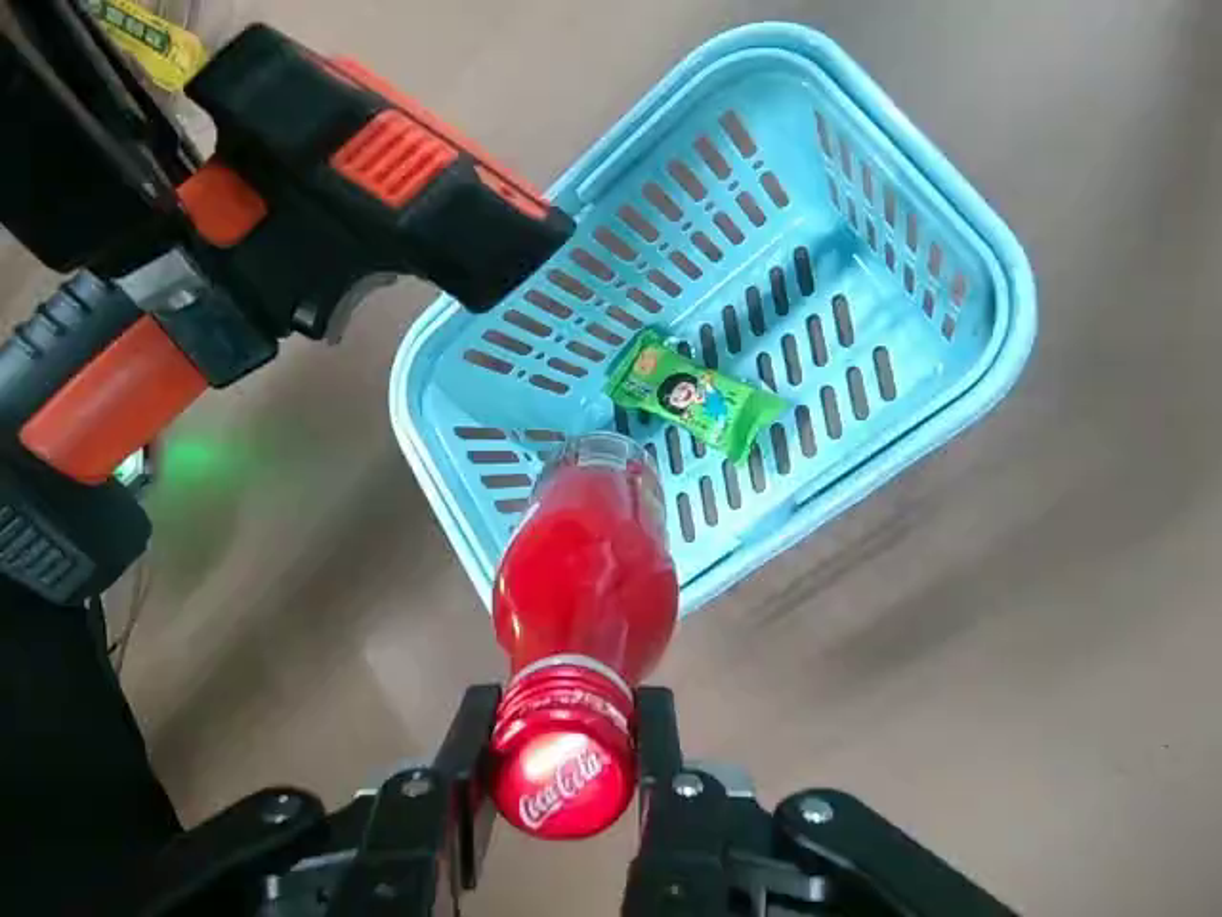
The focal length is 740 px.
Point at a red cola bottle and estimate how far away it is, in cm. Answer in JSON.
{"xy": [587, 587], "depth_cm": 17.1}
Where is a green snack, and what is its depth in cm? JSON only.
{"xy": [718, 409], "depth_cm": 51.1}
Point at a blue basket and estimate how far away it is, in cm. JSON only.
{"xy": [766, 211], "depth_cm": 50.8}
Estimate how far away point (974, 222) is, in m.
0.322
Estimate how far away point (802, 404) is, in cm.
52.5
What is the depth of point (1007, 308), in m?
0.315
